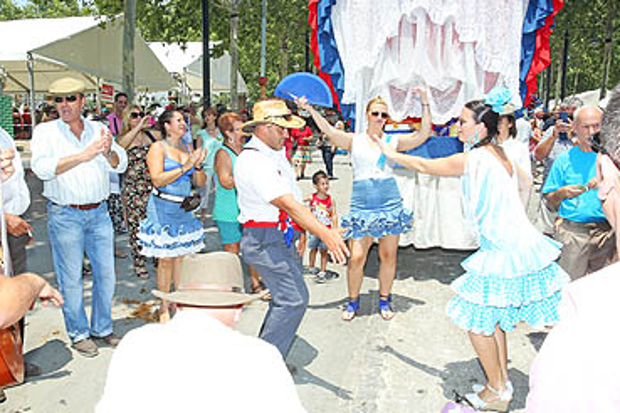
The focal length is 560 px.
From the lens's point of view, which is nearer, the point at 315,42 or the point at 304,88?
the point at 304,88

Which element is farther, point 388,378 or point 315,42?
point 315,42

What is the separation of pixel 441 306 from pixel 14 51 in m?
11.7

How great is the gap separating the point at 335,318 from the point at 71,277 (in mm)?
2339

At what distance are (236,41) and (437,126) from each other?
17312 millimetres

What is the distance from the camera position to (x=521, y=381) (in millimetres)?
3966

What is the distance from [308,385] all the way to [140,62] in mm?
14947

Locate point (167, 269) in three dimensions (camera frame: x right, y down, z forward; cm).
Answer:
(-133, 59, 522)

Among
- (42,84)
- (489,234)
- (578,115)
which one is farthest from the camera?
(42,84)

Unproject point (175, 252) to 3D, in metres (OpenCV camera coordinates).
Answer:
(-1.24, 0.43, 5.14)

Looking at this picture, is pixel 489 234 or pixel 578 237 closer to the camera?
pixel 489 234

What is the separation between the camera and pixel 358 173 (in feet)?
17.2

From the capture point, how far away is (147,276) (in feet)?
21.5

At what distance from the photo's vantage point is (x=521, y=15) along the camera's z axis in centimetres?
614

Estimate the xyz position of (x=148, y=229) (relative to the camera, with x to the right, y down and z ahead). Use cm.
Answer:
(-150, 21, 518)

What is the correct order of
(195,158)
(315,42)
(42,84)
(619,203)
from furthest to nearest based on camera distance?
(42,84) > (315,42) > (195,158) > (619,203)

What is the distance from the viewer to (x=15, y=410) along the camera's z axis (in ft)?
11.9

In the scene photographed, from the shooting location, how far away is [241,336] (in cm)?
176

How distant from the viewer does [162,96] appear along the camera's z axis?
42948 millimetres

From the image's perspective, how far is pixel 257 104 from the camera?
13.1 ft

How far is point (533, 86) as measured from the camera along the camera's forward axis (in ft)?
21.3

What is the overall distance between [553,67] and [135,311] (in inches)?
1856

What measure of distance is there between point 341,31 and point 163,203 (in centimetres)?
312
